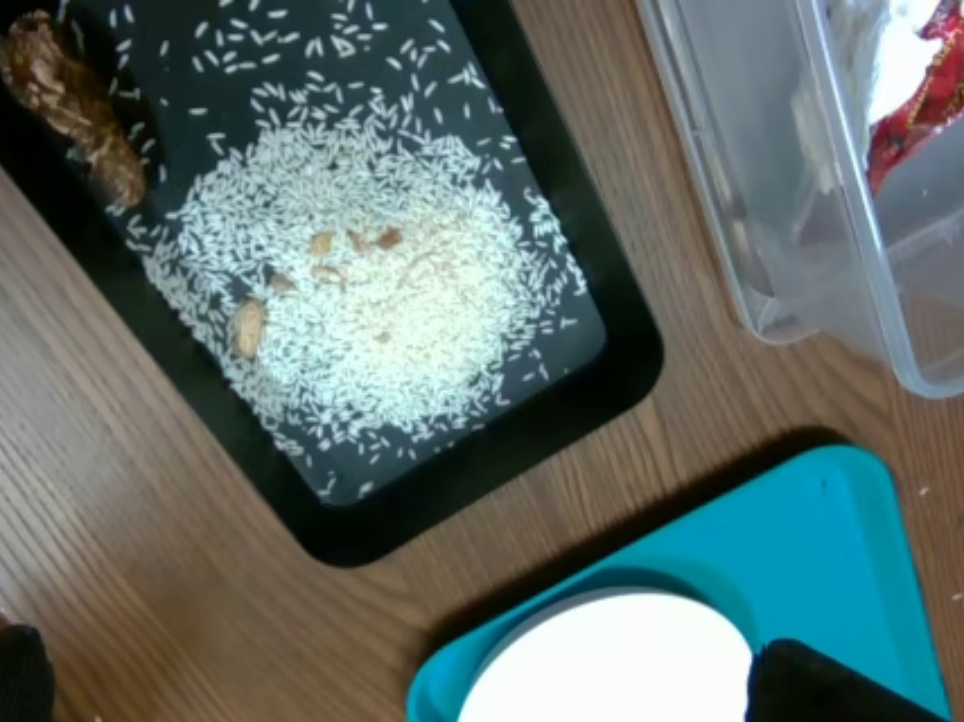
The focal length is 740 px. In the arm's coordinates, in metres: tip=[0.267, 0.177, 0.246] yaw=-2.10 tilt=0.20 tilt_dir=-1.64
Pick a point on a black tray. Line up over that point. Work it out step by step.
Black tray: pixel (348, 533)
Where the gripper would land: (304, 285)
Offset right in the picture: about 0.017 m
Offset up in the picture: about -0.124 m
Picture right, in the arm's axes = (cos(yaw), sin(yaw)) = (cos(-2.10), sin(-2.10)) = (-0.505, -0.863)
Picture up, in the arm's axes = (-sin(yaw), cos(yaw)) = (0.863, -0.505)
Move = offset right * picture right + offset up * picture up = 0.017 * (-0.505, -0.863) + (-0.124) * (0.863, -0.505) = (-0.116, 0.048) m
New position = tip + move = (0.267, 0.177) + (-0.116, 0.048) = (0.151, 0.225) m
Length of the move = sqrt((-0.116)^2 + 0.048^2) = 0.126 m
Lined up to begin with (within 0.02 m)? 0.126 >= 0.02, so no
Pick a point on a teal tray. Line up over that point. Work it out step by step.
Teal tray: pixel (791, 553)
Where the gripper would land: (304, 285)
Offset right in the picture: about 0.280 m
Offset up in the picture: about -0.168 m
Picture right, in the arm's axes = (cos(yaw), sin(yaw)) = (cos(-2.10), sin(-2.10)) = (-0.505, -0.863)
Picture up, in the arm's axes = (-sin(yaw), cos(yaw)) = (0.863, -0.505)
Move = offset right * picture right + offset up * picture up = 0.280 * (-0.505, -0.863) + (-0.168) * (0.863, -0.505) = (-0.286, -0.157) m
New position = tip + move = (0.267, 0.177) + (-0.286, -0.157) = (-0.019, 0.020) m
Length of the move = sqrt((-0.286)^2 + (-0.157)^2) = 0.326 m
Lined up to begin with (within 0.02 m)? 0.326 >= 0.02, so no
